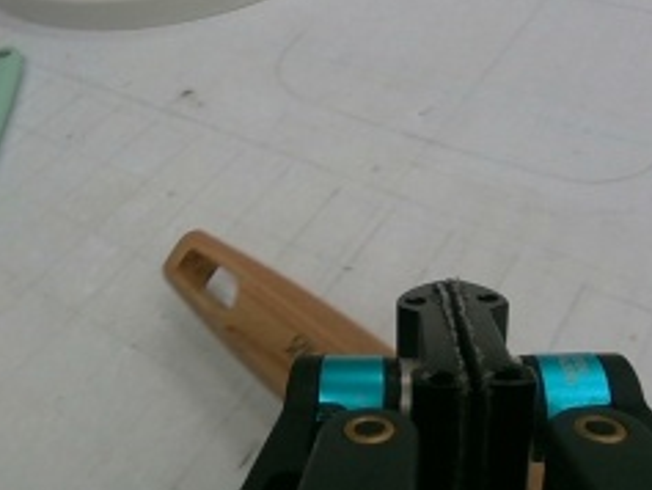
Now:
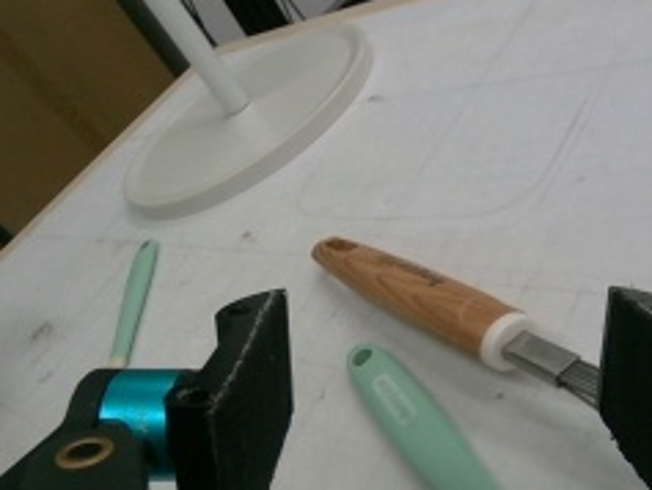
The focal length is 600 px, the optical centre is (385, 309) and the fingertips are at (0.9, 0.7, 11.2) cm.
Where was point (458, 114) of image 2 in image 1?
[525, 22]
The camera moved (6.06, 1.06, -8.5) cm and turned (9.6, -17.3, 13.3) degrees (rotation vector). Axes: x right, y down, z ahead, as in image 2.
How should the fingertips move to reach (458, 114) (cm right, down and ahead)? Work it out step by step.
Match in image 1: (525, 22)
Lens distortion: small
Without the rotation = (525, 22) rotated by (-9.6, 17.3, -13.3) degrees = (653, 69)
Parallax in x = 653 - 458 = 195 px
Pixels from centre = 653 - 385 = 268 px
Depth = (focal length · move right - pixels from centre · move ahead) / parallax = (600 · 6.06 - 268 · (-8.5)) / 195 = (3636 - (-2278)) / 195 = 5914 / 195 = 30.3 cm
Right of the camera = (x - centre x) · depth / focal length = (458 - 385) · 30.3 / 600 = 3.7 cm
Down from the camera = (y - centre y) · depth / focal length = (114 - 309) · 30.3 / 600 = -9.8 cm
From the fingertips = (right, down, depth) - fingertips = (3.7, -9.8, 30.3) - (0.9, 0.7, 11.2) = (2.8, -10.5, 19.1) cm
Between the fingers? no
